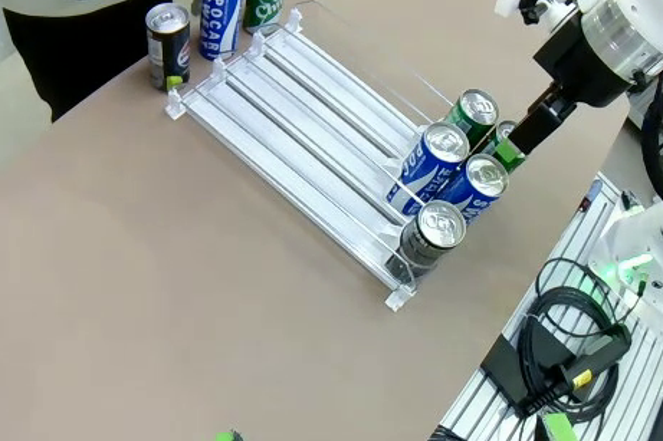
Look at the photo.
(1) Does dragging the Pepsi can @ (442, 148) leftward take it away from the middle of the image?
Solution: No
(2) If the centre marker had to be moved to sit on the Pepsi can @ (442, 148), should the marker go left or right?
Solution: Right
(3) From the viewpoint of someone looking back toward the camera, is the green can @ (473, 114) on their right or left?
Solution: Left
